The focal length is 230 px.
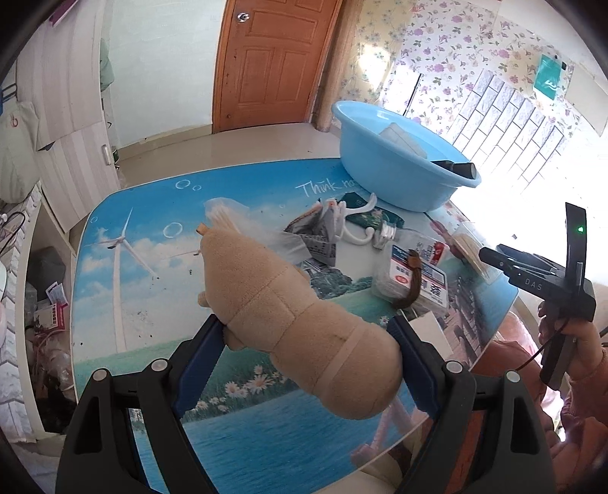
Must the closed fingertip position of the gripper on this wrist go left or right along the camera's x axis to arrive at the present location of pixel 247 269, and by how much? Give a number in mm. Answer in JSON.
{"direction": "left", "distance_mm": 24}

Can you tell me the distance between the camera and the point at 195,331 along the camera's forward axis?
0.152 meters

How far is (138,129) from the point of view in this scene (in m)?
1.020

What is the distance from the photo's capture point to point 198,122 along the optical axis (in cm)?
128.7

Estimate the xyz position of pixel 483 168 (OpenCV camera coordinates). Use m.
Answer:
(1.038, -0.504, 0.997)

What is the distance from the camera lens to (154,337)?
0.461ft

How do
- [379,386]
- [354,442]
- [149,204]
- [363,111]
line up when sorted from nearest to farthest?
[379,386] → [354,442] → [149,204] → [363,111]

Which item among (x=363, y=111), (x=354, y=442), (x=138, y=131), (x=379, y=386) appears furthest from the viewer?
(x=138, y=131)

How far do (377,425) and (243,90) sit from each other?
177.9cm

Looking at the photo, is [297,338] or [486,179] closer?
[297,338]

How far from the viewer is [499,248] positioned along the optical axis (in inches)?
9.76

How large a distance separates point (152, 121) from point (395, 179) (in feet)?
4.993

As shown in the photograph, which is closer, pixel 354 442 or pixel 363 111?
pixel 354 442

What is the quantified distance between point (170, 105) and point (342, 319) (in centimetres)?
160.6

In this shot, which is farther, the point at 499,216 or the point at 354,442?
the point at 499,216

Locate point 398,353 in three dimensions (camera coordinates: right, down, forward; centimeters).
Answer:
(3.8, 4.0, 8.5)

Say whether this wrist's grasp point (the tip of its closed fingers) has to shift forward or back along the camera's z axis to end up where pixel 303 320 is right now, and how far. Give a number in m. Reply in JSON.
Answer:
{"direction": "back", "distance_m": 0.039}

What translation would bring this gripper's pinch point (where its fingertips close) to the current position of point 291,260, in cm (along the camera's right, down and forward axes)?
(-1.1, -3.0, 6.4)

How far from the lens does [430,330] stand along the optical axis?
16.3 centimetres

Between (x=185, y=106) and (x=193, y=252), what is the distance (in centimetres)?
148.8

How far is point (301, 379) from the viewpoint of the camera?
3.38 inches

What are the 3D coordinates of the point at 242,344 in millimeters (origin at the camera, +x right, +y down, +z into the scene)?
(-29, 42, 100)

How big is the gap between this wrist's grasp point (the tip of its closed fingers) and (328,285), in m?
0.076

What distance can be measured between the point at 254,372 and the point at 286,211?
0.170 meters

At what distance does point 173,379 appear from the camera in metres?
0.061

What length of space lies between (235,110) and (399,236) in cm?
164.8

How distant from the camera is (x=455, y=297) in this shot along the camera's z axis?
0.225 meters
